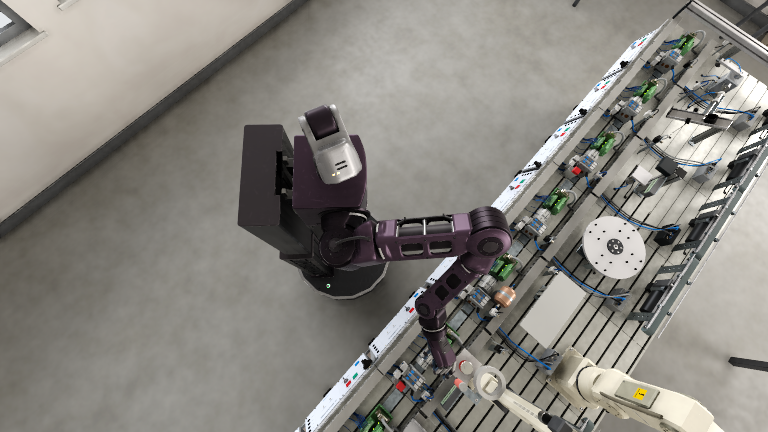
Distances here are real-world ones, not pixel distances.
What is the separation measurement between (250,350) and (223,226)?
0.745 m

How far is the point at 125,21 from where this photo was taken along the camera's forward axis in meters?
1.691

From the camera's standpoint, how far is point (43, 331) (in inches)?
72.78

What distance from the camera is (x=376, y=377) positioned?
1.128m

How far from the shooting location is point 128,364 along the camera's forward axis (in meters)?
1.829

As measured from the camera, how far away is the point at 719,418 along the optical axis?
75.38 inches

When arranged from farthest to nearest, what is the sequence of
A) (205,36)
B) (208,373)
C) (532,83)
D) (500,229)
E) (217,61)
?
1. (532,83)
2. (217,61)
3. (205,36)
4. (208,373)
5. (500,229)

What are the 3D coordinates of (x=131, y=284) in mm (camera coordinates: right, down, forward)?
(-1453, 394, 1934)

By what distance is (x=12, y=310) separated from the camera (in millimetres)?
1867

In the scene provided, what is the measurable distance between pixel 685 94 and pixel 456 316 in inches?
57.83

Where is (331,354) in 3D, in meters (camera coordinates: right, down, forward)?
(-0.296, 0.781, 1.895)

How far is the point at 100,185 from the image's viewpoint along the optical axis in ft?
6.797

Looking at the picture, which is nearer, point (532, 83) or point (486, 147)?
point (486, 147)

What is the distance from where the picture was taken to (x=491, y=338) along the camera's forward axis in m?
1.213

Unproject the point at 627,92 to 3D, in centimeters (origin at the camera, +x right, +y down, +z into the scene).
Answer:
(109.6, -55.6, 151.3)

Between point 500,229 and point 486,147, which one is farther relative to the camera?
point 486,147

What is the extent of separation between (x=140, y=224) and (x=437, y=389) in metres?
1.948

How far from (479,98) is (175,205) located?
6.956ft

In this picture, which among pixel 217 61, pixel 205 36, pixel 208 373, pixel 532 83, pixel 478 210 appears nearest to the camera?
pixel 478 210

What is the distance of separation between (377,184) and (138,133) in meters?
1.579

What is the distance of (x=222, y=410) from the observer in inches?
70.72

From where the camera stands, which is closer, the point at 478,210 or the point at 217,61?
the point at 478,210

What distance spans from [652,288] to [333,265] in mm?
1232
